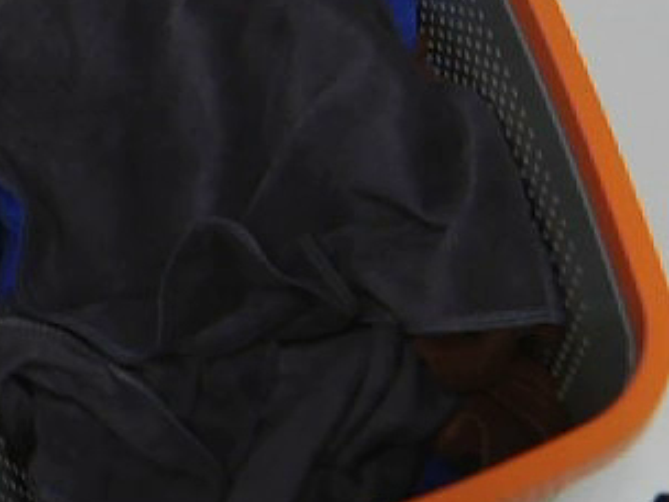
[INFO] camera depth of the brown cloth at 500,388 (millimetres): 470
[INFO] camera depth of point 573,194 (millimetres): 409
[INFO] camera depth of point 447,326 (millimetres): 443
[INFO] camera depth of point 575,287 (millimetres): 425
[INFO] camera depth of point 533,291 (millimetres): 438
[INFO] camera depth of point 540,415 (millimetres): 467
